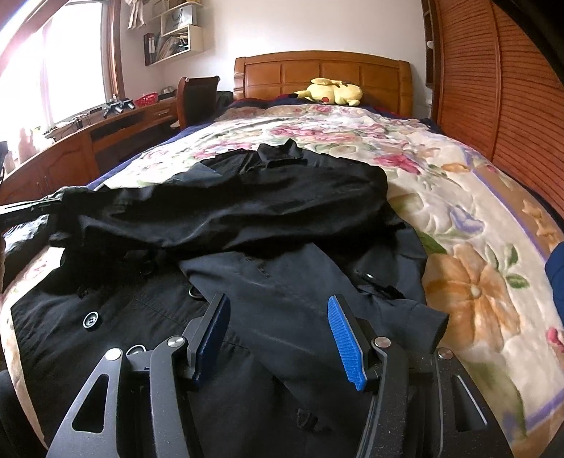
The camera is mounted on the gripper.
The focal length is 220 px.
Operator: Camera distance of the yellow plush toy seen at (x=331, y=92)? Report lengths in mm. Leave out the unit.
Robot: 1261
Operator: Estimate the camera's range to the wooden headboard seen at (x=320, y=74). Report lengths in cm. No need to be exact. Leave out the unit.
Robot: 138
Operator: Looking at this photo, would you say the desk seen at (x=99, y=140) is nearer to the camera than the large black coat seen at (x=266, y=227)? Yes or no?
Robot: no
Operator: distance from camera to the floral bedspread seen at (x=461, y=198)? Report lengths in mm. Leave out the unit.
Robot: 346
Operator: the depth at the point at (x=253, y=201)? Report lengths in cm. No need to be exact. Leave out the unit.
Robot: 28
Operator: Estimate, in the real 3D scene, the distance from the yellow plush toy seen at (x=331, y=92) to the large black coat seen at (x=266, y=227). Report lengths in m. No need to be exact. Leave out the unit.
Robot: 1.41
